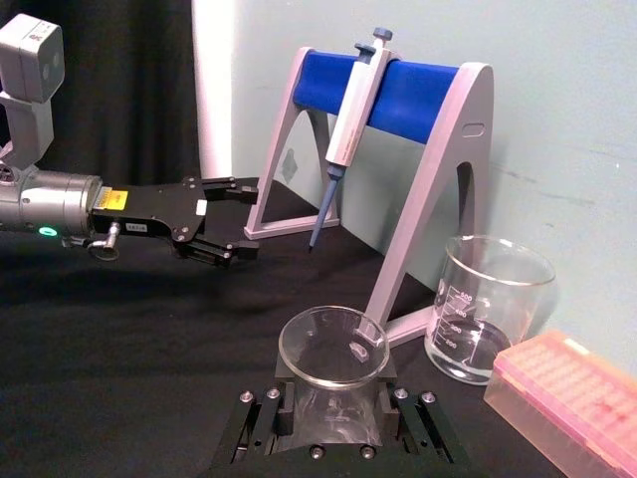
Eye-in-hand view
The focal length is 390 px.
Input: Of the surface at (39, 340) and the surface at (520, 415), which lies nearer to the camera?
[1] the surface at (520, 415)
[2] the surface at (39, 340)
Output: 1
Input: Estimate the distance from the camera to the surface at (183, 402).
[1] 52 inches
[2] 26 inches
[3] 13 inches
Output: 3
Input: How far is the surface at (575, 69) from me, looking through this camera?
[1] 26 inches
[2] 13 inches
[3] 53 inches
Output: 2
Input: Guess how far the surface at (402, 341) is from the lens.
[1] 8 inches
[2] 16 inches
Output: 2
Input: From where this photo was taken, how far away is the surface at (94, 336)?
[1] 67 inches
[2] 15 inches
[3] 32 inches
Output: 2
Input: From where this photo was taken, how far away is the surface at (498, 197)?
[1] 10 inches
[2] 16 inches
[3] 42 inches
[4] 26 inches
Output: 2
